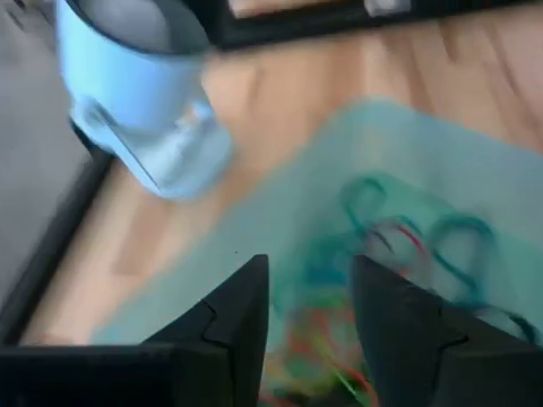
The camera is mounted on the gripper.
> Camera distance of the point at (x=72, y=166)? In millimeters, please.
approximately 1856 millimeters
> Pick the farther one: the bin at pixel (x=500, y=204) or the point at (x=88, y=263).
the point at (x=88, y=263)
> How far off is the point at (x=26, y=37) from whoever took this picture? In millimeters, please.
approximately 3111 millimeters
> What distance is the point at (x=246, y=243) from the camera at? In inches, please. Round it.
approximately 12 inches
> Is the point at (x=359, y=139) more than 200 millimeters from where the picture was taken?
yes
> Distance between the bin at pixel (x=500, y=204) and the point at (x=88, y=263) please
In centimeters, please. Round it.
approximately 34 centimeters
